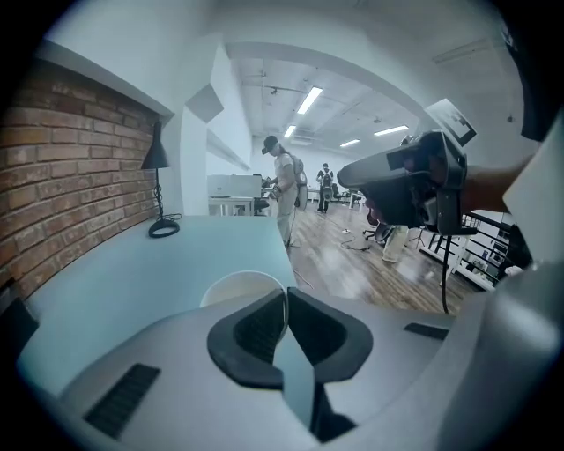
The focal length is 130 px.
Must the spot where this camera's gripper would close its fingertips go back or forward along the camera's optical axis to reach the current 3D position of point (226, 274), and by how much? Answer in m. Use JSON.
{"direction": "forward", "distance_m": 0.196}

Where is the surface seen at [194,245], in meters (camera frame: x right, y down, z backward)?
(-0.311, 0.076, -0.417)

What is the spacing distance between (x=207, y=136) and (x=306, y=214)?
3.339m

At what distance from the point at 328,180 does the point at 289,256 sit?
10.534 ft

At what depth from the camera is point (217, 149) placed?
1.779 m

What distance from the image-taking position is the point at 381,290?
1.156 m

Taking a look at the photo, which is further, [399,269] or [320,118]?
[320,118]

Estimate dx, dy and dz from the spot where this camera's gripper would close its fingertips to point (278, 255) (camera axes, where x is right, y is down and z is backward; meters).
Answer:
(-0.022, 0.046, -0.303)

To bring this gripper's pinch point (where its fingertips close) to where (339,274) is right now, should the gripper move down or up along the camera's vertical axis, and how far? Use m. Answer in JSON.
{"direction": "down", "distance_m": 0.548}

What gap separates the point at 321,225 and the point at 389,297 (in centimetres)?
226.1

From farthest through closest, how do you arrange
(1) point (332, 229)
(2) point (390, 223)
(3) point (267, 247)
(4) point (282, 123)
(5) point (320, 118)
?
(4) point (282, 123), (5) point (320, 118), (1) point (332, 229), (3) point (267, 247), (2) point (390, 223)

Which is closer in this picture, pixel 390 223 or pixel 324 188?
pixel 390 223

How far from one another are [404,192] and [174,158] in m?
1.058

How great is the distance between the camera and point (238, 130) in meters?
2.518

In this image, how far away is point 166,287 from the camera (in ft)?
0.744

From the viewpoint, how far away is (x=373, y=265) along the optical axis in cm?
160.1

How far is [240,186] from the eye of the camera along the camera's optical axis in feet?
4.679

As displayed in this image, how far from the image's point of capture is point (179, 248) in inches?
15.10

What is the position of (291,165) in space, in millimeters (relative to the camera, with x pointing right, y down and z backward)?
(109, -740, -1595)

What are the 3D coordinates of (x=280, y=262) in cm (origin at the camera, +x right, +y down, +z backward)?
(-0.6, 11.3, -37.3)

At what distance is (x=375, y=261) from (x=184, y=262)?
7.245 feet

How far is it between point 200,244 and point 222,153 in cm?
224.0

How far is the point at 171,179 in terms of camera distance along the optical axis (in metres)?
0.695

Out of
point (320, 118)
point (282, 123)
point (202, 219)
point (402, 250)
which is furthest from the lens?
point (282, 123)

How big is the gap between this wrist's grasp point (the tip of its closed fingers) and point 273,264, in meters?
0.263

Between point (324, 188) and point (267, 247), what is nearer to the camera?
point (267, 247)

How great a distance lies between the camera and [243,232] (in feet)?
1.826
